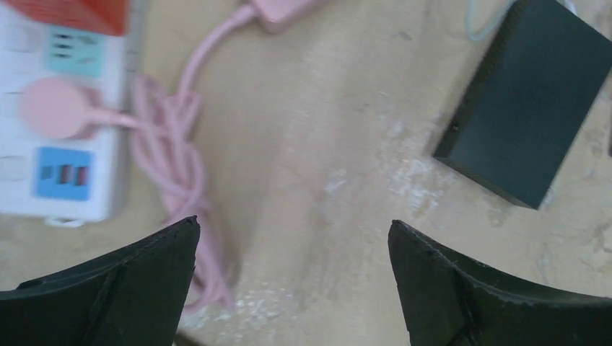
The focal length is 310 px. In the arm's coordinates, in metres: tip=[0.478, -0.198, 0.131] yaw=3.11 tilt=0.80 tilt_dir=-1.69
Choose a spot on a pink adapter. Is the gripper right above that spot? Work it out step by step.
Pink adapter: pixel (62, 114)
Going straight down, the gripper lands at: (287, 199)
Gap right in the image ≈ -0.138 m
Gap up in the image ≈ 0.060 m
Image right, in the arm's axes = (cos(yaw), sin(yaw)) = (cos(3.11), sin(3.11)) = (-1.000, 0.032)
Image up, in the arm's axes = (-sin(yaw), cos(yaw)) = (-0.032, -1.000)
Move = gap right × image right + gap up × image up = -0.138 × (-1.000, 0.032) + 0.060 × (-0.032, -1.000) = (0.136, -0.064) m
Target = tip + move = (0.478, -0.198) + (0.136, -0.064) = (0.614, -0.262) m
Distance to move = √(0.136² + (-0.064)²) = 0.150 m
Lined up (within 0.02 m)? 0.150 ≥ 0.02, so no
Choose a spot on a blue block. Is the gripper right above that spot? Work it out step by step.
Blue block: pixel (62, 162)
Going straight down, the gripper lands at: (287, 199)
Gap right in the image ≈ -0.151 m
Gap up in the image ≈ 0.030 m
Image right, in the arm's axes = (cos(yaw), sin(yaw)) = (cos(3.11), sin(3.11)) = (-1.000, 0.032)
Image up, in the arm's axes = (-sin(yaw), cos(yaw)) = (-0.032, -1.000)
Move = gap right × image right + gap up × image up = -0.151 × (-1.000, 0.032) + 0.030 × (-0.032, -1.000) = (0.150, -0.035) m
Target = tip + move = (0.478, -0.198) + (0.150, -0.035) = (0.628, -0.233) m
Distance to move = √(0.150² + (-0.035)²) = 0.154 m
Lined up (within 0.02 m)? 0.154 ≥ 0.02, so no
